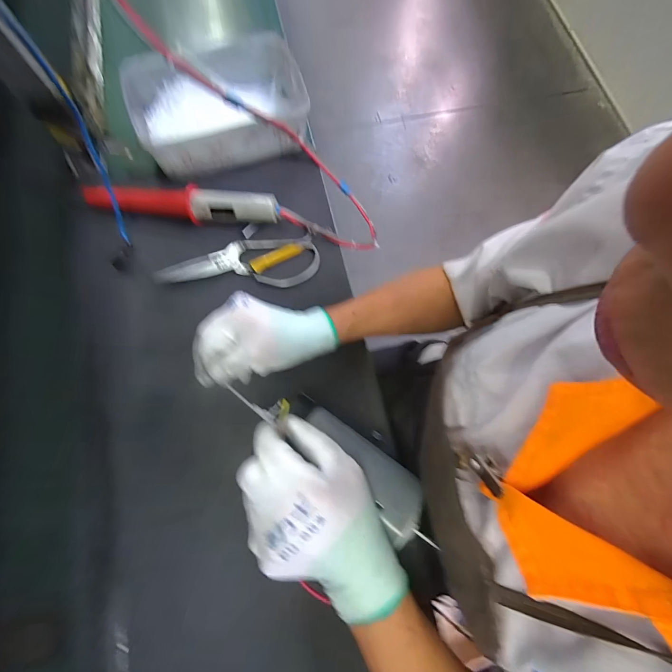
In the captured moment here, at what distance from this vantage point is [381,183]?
1.432 metres

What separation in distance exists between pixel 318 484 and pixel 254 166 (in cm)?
42.9

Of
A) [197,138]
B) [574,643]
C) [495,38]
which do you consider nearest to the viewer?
[574,643]

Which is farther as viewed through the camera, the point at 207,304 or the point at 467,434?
the point at 207,304

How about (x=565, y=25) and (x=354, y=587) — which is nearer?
(x=354, y=587)

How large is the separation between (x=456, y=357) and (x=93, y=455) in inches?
16.01

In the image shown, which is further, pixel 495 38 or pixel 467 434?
pixel 495 38

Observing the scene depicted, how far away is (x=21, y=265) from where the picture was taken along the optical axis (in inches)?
15.24

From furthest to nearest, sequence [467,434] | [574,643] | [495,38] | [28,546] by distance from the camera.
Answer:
[495,38] → [28,546] → [467,434] → [574,643]

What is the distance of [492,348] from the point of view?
22.1cm

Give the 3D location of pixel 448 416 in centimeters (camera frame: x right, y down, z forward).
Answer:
(8.4, 6.0, 24.4)

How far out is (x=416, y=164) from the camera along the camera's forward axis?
143.1 cm

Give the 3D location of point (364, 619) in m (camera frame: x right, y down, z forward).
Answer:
(0.021, 0.211, 0.242)

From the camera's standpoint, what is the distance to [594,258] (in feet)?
0.605

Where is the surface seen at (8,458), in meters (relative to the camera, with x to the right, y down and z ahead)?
(-0.346, 0.129, 0.344)

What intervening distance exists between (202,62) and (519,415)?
575 millimetres

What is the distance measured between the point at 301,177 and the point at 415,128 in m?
1.277

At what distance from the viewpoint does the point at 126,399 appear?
40.9 cm

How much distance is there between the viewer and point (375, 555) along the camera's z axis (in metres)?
0.242

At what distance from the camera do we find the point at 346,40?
1.485 meters

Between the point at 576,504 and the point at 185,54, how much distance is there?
0.626 meters

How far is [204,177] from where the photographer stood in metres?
0.454

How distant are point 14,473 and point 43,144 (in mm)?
398
